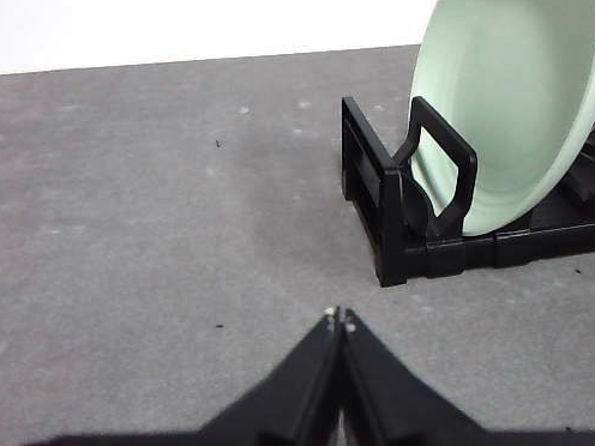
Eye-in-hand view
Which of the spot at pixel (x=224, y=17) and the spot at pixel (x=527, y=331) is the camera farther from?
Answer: spot at pixel (x=224, y=17)
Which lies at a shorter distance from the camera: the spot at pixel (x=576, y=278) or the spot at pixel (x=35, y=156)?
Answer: spot at pixel (x=576, y=278)
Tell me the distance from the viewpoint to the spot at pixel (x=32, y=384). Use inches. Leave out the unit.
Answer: 11.1
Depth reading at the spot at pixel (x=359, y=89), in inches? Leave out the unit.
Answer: 24.2
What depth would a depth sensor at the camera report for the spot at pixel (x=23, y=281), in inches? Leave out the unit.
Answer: 13.8
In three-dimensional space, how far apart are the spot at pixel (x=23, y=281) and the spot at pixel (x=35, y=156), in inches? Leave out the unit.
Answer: 7.5
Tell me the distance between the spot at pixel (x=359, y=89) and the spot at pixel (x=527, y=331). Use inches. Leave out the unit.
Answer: 15.5
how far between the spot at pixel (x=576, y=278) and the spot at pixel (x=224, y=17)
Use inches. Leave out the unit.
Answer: 22.3
